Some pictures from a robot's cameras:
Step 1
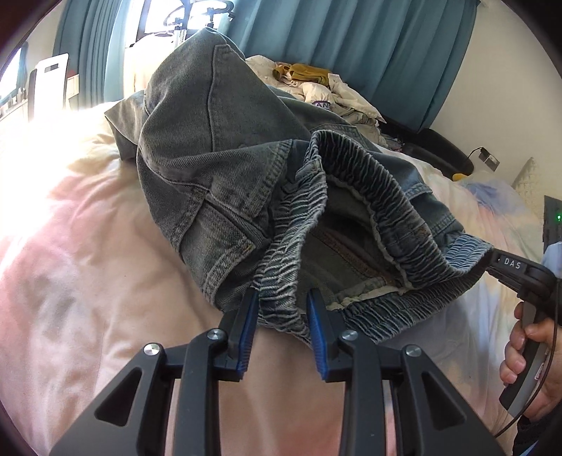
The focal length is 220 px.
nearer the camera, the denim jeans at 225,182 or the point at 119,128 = denim jeans at 225,182
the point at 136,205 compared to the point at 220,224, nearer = point at 220,224
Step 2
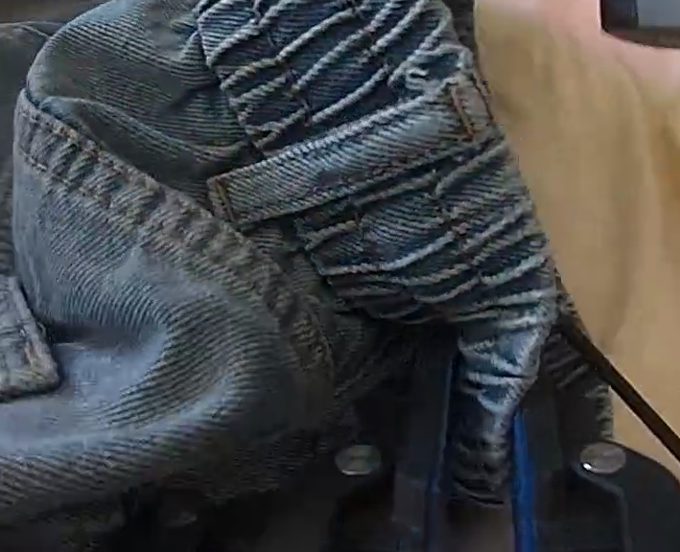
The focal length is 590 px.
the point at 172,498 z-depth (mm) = 82
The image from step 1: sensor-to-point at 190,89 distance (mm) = 114
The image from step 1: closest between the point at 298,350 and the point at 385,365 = point at 385,365
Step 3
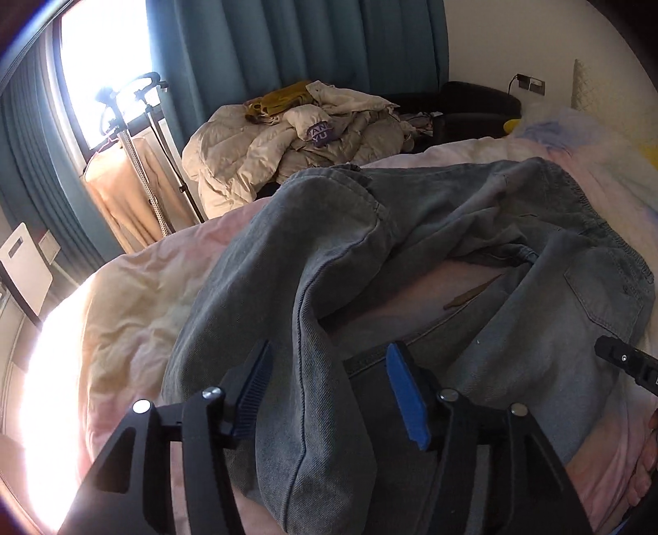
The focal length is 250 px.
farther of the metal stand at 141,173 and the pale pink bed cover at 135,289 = metal stand
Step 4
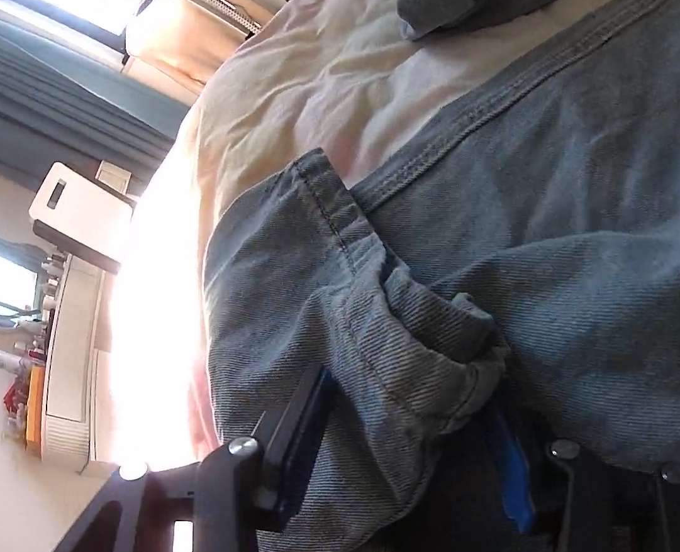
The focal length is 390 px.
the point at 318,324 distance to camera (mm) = 127
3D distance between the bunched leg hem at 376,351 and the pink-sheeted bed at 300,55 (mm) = 308
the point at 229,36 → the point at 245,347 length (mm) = 1225
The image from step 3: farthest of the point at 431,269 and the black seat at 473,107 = black seat at 473,107
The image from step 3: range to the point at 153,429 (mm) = 53
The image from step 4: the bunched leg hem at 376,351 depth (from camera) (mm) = 104
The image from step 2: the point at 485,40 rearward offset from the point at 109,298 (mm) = 200
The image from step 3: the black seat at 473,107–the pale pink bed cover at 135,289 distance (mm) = 1726
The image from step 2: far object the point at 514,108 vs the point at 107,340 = point at 514,108
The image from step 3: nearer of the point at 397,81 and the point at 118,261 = point at 118,261
